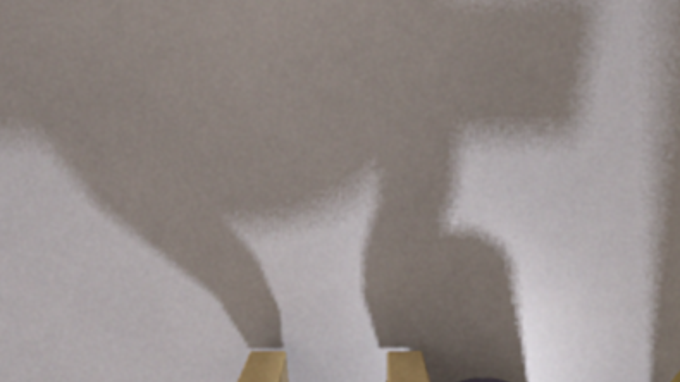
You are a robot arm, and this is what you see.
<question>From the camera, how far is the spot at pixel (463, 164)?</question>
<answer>13.6 cm</answer>
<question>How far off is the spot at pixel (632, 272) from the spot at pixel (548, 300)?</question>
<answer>2.1 cm</answer>
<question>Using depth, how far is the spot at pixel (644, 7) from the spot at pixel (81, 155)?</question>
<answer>11.7 cm</answer>
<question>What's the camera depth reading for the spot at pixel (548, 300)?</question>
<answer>15.3 cm</answer>
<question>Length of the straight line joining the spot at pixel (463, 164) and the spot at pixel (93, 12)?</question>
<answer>7.8 cm</answer>
